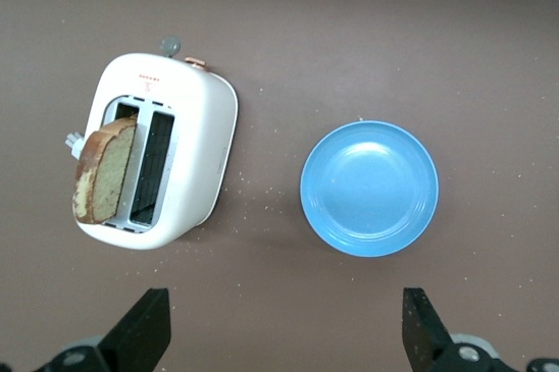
Q: Work out how much the end effector should move sideways and vertically to point at the toaster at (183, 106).
A: left by 132 millimeters, up by 83 millimeters
Q: State whether the blue plate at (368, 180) appears left or right of the gripper.
A: right
Q: Up or down in the image to point at the bread slice at (108, 145)?
A: up
Q: Tell me whether the jaws would still fall short of the bread slice at (108, 145) once pushed 98 millimeters along their axis.
A: yes
Q: left or right of the gripper, the bread slice at (108, 145)?
A: left
Q: Robot self-check: advance 130 millimeters in gripper direction; still short of the toaster?
A: yes
